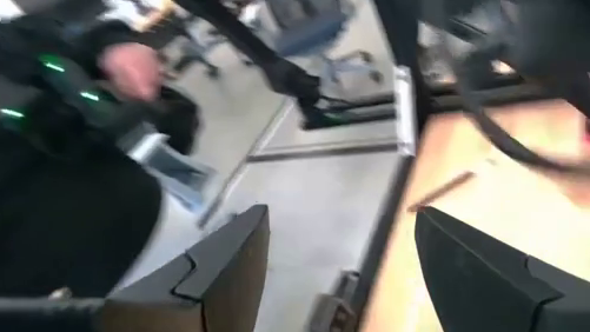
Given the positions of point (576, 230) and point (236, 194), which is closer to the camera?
point (576, 230)

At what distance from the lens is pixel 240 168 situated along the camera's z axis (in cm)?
265.8

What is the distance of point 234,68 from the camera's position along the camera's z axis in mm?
4538

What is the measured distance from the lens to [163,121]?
1.613 meters

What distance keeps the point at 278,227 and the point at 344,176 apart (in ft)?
1.456

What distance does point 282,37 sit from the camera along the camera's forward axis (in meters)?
2.702

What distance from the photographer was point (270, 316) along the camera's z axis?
159.3cm

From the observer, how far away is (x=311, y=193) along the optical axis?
2.077 meters

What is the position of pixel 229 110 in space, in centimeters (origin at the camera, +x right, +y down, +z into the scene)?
(-61.7, -53.0, 361.7)

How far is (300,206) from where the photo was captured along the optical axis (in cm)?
202.8

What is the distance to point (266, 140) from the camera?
280.3 cm

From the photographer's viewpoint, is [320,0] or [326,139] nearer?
[326,139]

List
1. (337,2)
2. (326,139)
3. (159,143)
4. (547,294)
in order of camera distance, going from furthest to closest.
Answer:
(337,2)
(326,139)
(159,143)
(547,294)

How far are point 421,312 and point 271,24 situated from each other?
2.858 meters

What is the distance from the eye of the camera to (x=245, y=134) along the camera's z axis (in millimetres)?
3043

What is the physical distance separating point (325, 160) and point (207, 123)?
1.756 meters

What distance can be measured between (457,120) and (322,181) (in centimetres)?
147.6

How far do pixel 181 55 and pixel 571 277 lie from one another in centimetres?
434.7

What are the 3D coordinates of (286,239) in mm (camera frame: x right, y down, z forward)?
(-39, 360, 1893)

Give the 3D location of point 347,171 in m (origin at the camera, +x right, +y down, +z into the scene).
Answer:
(0.288, 0.027, 2.066)

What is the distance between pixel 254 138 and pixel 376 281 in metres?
2.479

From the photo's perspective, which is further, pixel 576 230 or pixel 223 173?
pixel 223 173

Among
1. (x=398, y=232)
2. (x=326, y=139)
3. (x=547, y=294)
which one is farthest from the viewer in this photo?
(x=326, y=139)
